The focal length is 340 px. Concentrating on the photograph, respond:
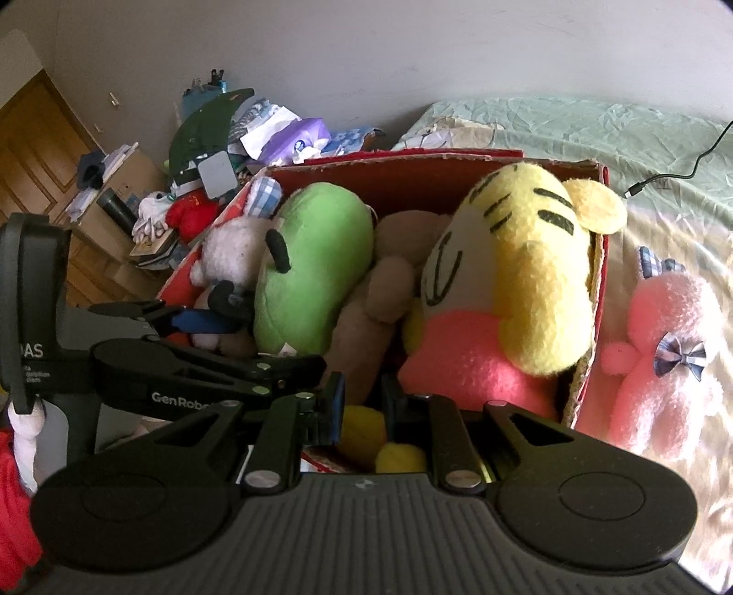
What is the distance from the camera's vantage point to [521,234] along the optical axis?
11.4 centimetres

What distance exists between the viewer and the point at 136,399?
4.44 inches

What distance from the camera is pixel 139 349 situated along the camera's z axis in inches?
5.24

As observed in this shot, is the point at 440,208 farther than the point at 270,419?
Yes

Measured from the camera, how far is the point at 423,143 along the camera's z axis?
0.481m

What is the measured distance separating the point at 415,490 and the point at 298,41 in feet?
2.710

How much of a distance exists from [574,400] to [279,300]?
0.550 ft

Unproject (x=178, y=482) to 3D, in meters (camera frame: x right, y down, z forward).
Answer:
(-0.035, 0.034, 0.049)

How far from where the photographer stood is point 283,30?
22.68 inches

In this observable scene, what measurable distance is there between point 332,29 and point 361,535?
76.8cm

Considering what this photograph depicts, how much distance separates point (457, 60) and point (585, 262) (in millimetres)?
562

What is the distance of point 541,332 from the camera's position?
10.1 cm

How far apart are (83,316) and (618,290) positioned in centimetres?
37.9

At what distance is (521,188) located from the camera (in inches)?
4.89

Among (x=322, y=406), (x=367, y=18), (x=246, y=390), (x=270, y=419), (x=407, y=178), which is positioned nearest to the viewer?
(x=270, y=419)

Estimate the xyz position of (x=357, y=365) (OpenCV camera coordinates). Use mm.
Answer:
(-6, 39, 193)

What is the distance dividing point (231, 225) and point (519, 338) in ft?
0.746

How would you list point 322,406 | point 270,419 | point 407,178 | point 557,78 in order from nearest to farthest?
point 270,419 < point 322,406 < point 407,178 < point 557,78

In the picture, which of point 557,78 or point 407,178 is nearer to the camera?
point 407,178

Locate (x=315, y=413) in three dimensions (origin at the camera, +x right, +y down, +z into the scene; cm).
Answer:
(-1.5, 3.4, 9.6)

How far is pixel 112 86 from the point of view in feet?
3.377

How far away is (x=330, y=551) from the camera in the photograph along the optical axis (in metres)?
0.039

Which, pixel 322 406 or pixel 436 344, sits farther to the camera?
pixel 436 344
